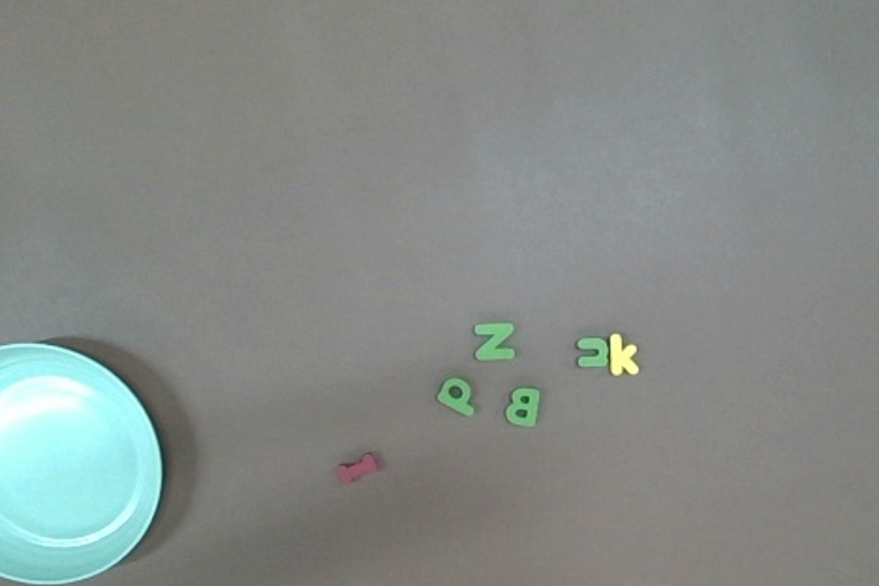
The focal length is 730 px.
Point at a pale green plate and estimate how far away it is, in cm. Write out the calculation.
Location: (36, 447)
Endpoints: (37, 344), (37, 583)
Span in the image = 583 − 344 = 239 px
Physical span ≈ 19.7 cm
Depth = focal length × physical span / span in the image = 730 × 19.7 / 239 = 60.2 cm
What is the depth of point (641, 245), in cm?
58.1
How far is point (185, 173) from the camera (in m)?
0.57
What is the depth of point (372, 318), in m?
0.59
